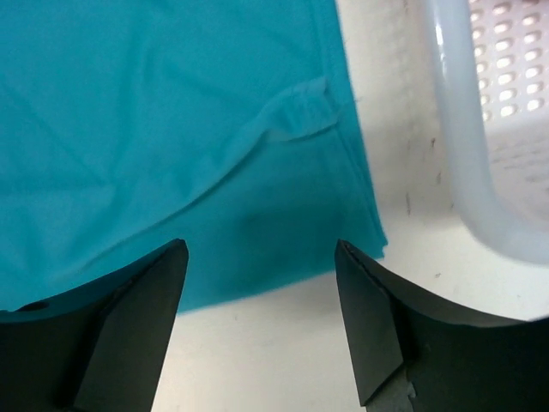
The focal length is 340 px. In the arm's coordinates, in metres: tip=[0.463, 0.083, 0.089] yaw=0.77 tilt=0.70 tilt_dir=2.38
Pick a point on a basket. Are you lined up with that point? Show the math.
Basket: at (463, 130)
Going straight down, the gripper lands at: (269, 215)
Offset right in the image ≈ 0.071 m
Offset up in the image ≈ 0.050 m
Image right, in the arm's axes = (cos(yaw), sin(yaw)) = (cos(0.77), sin(0.77)) = (0.718, 0.696)
Image up, in the arm's axes = (-sin(yaw), cos(yaw)) = (-0.696, 0.718)
Move = offset right × image right + offset up × image up = 0.071 × (0.718, 0.696) + 0.050 × (-0.696, 0.718) = (0.016, 0.085) m
Goal = tip + move = (0.463, 0.083) + (0.016, 0.085) = (0.479, 0.168) m
Distance to move = √(0.016² + 0.085²) = 0.086 m
Lined up (within 0.02 m)? 0.086 ≥ 0.02, so no
